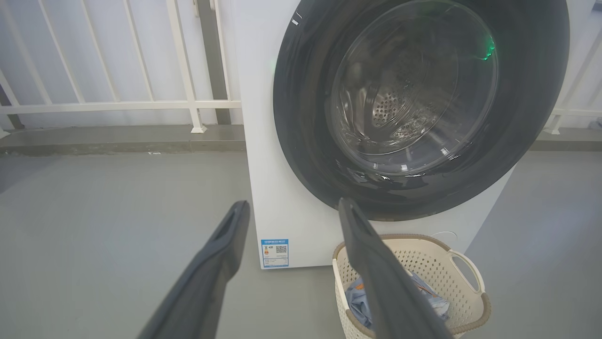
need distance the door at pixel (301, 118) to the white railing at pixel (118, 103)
That's roughly 107.2 centimetres.
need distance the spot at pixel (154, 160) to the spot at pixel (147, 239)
That's roughly 47.7 centimetres.
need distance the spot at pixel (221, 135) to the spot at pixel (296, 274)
That's roughly 74.0 centimetres.
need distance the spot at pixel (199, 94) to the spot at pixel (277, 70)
That's roughly 87.8 centimetres.
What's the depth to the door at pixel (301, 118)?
37.0 centimetres.
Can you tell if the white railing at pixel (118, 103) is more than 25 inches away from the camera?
yep
